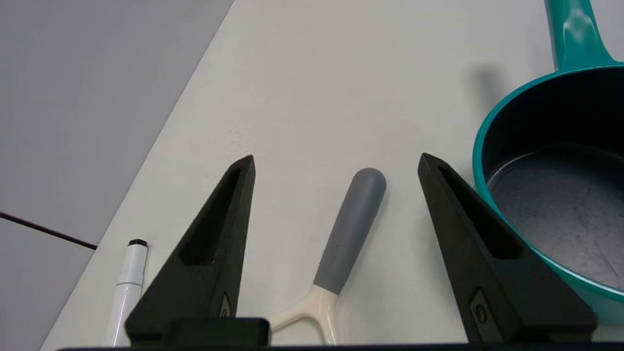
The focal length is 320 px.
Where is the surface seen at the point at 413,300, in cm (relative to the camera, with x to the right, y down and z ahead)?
(5.9, 7.3, 19.0)

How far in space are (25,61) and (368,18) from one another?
305 mm

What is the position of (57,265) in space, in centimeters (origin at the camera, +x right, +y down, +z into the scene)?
(-21.3, 7.1, 25.6)

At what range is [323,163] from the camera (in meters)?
0.263

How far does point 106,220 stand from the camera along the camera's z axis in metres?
0.290

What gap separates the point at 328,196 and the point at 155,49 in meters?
0.246

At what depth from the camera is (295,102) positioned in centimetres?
30.8

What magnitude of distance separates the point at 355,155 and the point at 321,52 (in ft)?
0.467

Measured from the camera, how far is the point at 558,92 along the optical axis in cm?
16.9

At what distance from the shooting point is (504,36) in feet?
0.887

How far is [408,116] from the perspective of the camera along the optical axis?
25.9 centimetres

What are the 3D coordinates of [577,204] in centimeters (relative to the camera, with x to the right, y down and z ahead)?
(15.6, 1.4, 18.6)

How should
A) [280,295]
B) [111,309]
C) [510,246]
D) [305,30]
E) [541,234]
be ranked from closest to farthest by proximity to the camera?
[510,246] < [541,234] < [280,295] < [111,309] < [305,30]

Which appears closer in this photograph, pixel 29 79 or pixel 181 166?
pixel 29 79

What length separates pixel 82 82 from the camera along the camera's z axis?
10.39 inches

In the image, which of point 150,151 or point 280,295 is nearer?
point 280,295

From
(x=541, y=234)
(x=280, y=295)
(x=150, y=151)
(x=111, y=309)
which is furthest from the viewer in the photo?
(x=150, y=151)

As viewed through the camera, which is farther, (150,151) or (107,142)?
(150,151)

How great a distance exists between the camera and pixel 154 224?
0.933 feet

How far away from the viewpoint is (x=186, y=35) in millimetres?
362

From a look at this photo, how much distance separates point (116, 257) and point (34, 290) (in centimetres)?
5.7

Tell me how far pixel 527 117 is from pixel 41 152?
342mm

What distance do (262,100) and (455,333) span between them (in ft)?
0.863
